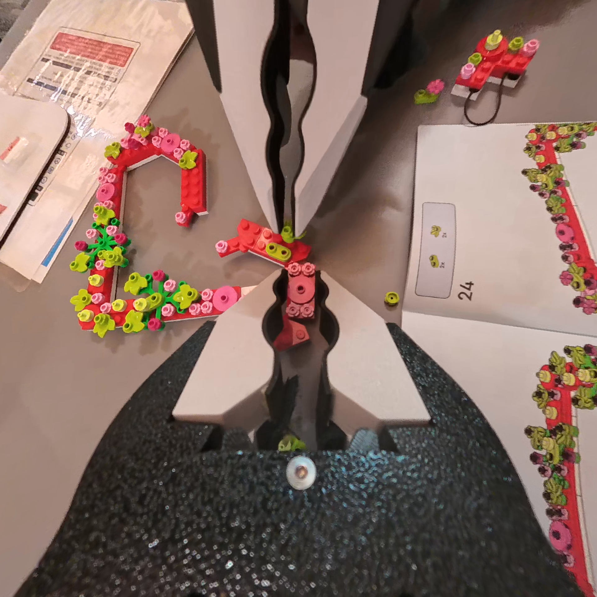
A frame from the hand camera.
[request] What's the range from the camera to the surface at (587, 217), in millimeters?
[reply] 129 mm
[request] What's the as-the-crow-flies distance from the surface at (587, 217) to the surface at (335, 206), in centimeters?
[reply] 13.0 cm
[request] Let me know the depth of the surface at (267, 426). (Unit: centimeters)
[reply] 14.0 cm
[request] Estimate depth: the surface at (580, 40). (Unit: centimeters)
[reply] 15.5 cm
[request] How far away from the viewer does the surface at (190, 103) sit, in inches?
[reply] 8.2 in
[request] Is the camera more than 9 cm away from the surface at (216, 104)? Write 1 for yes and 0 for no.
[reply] 1
